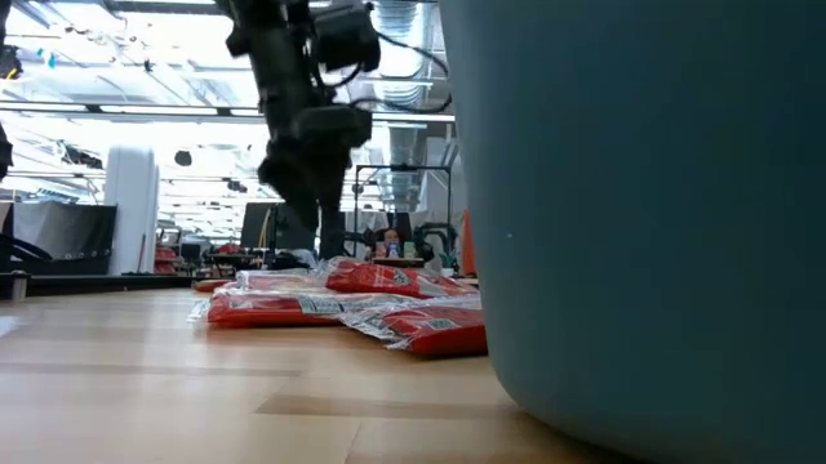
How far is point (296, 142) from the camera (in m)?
0.42
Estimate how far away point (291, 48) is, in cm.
42.7
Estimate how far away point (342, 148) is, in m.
0.41
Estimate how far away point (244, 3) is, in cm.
41.5
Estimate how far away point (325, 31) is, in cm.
43.2
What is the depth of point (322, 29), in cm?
43.2
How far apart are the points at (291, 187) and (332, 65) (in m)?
0.14
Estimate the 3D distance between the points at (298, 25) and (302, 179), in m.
0.17
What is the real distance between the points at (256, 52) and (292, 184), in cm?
13.8
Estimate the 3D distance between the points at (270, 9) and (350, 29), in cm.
8.3
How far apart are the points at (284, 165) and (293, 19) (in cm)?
15.2
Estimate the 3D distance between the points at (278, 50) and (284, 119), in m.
0.07
